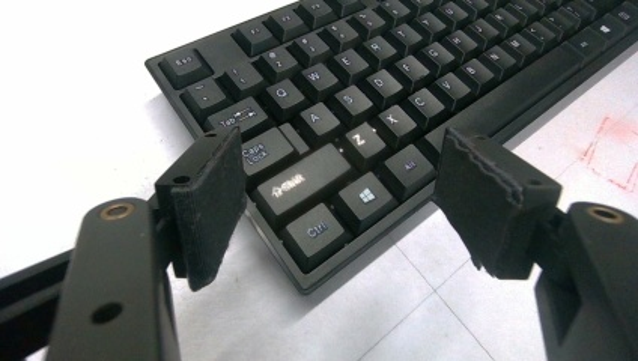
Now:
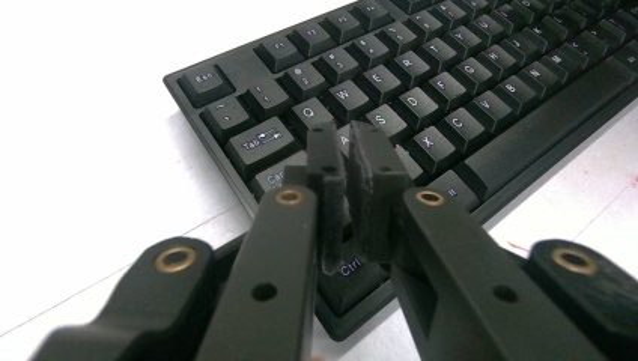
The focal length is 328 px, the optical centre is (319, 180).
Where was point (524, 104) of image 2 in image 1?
[482, 85]
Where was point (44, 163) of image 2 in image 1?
[33, 142]
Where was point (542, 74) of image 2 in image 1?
[501, 57]
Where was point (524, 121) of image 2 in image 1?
[482, 100]
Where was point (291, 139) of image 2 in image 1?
[265, 117]
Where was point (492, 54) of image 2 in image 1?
[456, 39]
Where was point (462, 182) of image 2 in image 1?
[421, 155]
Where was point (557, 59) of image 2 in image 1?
[516, 44]
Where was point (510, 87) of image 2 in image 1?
[471, 70]
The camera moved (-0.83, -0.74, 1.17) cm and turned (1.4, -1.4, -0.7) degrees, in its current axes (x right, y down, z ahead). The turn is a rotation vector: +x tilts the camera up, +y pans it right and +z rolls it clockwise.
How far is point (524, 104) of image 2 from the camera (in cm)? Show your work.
Match in image 1: (482, 85)
Lens distortion: small
Without the rotation = (482, 85) rotated by (-1.4, 1.4, 0.7) degrees = (492, 95)
Parallax in x = 492 - 524 = -32 px
Pixels from centre = 492 - 319 = 173 px
Depth = (focal length * move right - pixels from centre * move ahead) / parallax = (328 * (-0.83) - 173 * 1.17) / (-32) = (-272.24 - 202.41) / (-32) = -474.65 / (-32) = 14.8 cm
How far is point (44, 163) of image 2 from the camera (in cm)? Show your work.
Match in image 1: (33, 142)
Lens distortion: small
Without the rotation = (33, 142) rotated by (-1.4, 1.4, 0.7) degrees = (48, 147)
Parallax in y = 147 - 163 = -16 px
Pixels from centre = 147 - 180 = -33 px
Depth = (focal length * move down - pixels from centre * move ahead) / parallax = (328 * (-0.74) - (-33) * 1.17) / (-16) = (-242.72 - (-38.61)) / (-16) = -204.11 / (-16) = 12.8 cm
